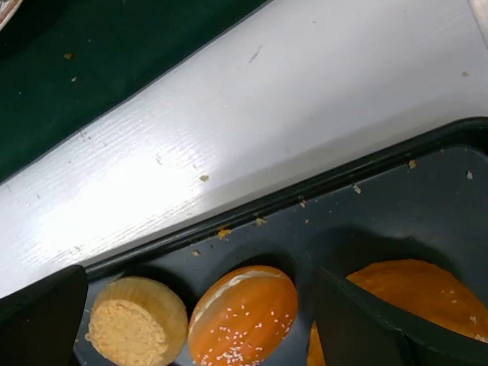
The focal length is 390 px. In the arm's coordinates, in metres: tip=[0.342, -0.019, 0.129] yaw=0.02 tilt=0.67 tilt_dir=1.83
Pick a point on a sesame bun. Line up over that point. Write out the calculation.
Sesame bun: pixel (244, 318)
Where the gripper would land: (231, 222)
Offset right in the image ≈ 0.011 m
Offset up in the image ≈ -0.052 m
Image right, in the arm's axes = (cos(yaw), sin(yaw)) = (cos(0.02), sin(0.02)) = (1.000, 0.020)
Image up, in the arm's axes = (-sin(yaw), cos(yaw)) = (-0.020, 1.000)
Move = offset right × image right + offset up × image up = 0.011 × (1.000, 0.020) + (-0.052) × (-0.020, 1.000) = (0.012, -0.052) m
New position = tip + move = (0.342, -0.019) + (0.012, -0.052) = (0.354, -0.071) m
Distance to move = √(0.012² + (-0.052)²) = 0.053 m
Lined up to begin with (within 0.02 m)? 0.053 ≥ 0.02, so no
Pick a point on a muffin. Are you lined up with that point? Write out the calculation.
Muffin: pixel (138, 323)
Where the gripper would land: (231, 222)
Offset right in the image ≈ -0.055 m
Offset up in the image ≈ -0.064 m
Image right, in the arm's axes = (cos(yaw), sin(yaw)) = (cos(0.02), sin(0.02)) = (1.000, 0.020)
Image up, in the arm's axes = (-sin(yaw), cos(yaw)) = (-0.020, 1.000)
Move = offset right × image right + offset up × image up = -0.055 × (1.000, 0.020) + (-0.064) × (-0.020, 1.000) = (-0.054, -0.065) m
New position = tip + move = (0.342, -0.019) + (-0.054, -0.065) = (0.288, -0.084) m
Distance to move = √((-0.054)² + (-0.065)²) = 0.085 m
Lined up (within 0.02 m)? 0.085 ≥ 0.02, so no
